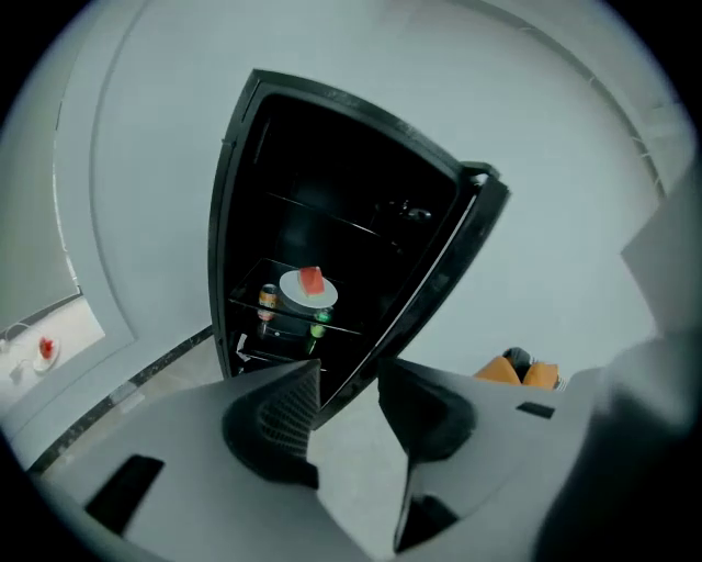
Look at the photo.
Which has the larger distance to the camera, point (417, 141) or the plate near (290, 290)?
the plate near (290, 290)
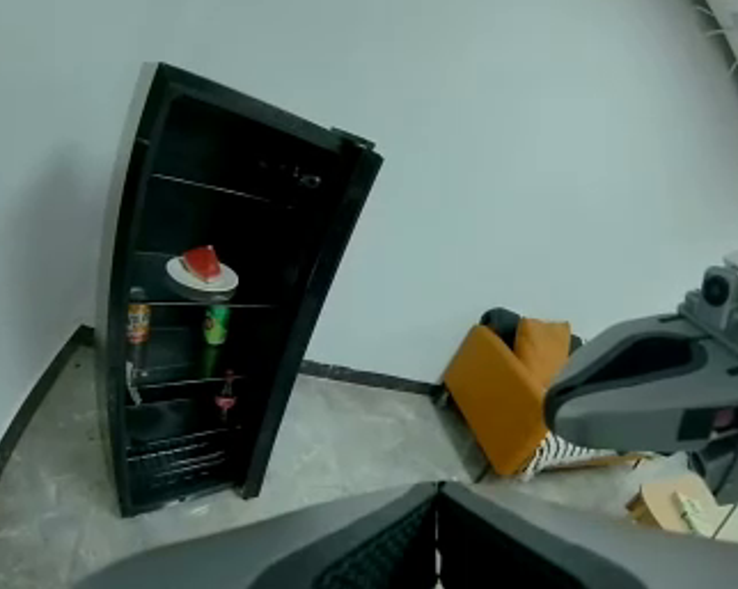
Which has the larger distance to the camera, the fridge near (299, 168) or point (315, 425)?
point (315, 425)
